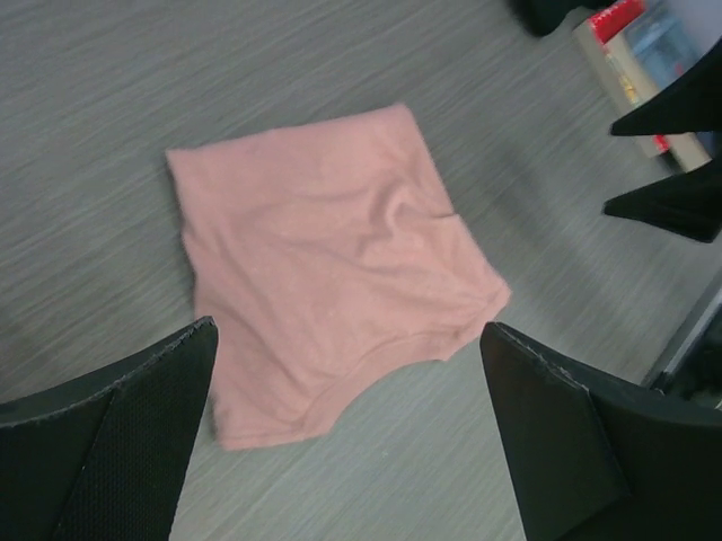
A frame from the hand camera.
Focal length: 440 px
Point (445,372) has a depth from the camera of 0.43 m.
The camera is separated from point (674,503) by 0.06 m.
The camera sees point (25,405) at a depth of 0.08 m.
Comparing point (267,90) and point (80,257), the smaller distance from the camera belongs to point (80,257).
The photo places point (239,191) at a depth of 0.37 m.
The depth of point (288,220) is 0.37 m.
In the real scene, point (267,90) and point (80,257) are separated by 0.22 m, point to point.
